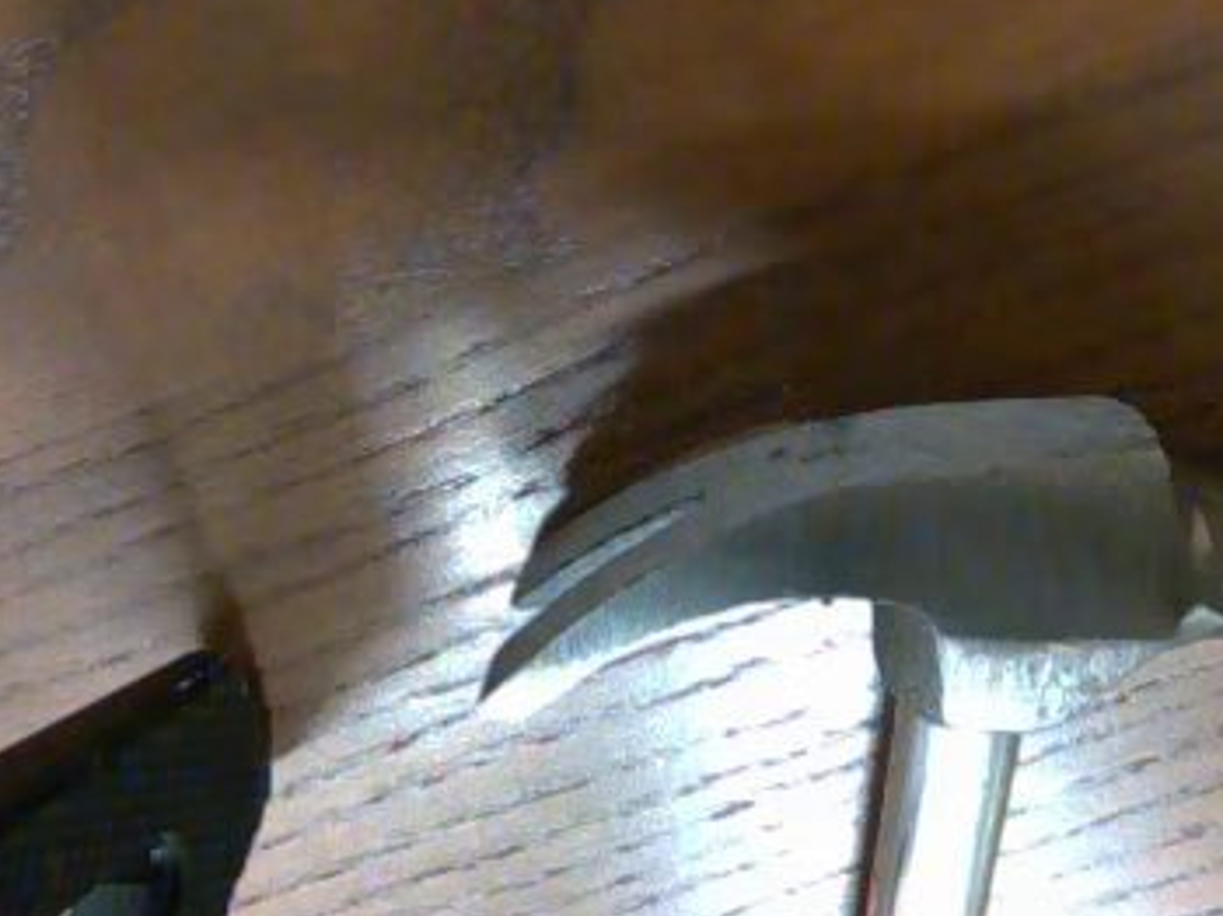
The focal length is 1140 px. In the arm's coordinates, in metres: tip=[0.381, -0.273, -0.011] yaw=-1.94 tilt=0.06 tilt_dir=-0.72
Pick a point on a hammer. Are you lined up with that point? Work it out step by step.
Hammer: pixel (1050, 557)
Spot straight below the gripper: (770, 735)
Offset right in the picture: about 0.017 m
Offset up in the picture: about 0.027 m
Picture right, in the arm's axes = (cos(yaw), sin(yaw)) = (cos(-1.94), sin(-1.94)) = (-0.361, -0.933)
Picture up, in the arm's axes = (-sin(yaw), cos(yaw)) = (0.933, -0.361)
Move = offset right * picture right + offset up * picture up = 0.017 * (-0.361, -0.933) + 0.027 * (0.933, -0.361) = (0.019, -0.026) m
Target = tip + move = (0.381, -0.273) + (0.019, -0.026) = (0.400, -0.299) m
Distance to move = sqrt(0.019^2 + (-0.026)^2) = 0.032 m
Lined up (within 0.02 m)? 0.032 >= 0.02, so no
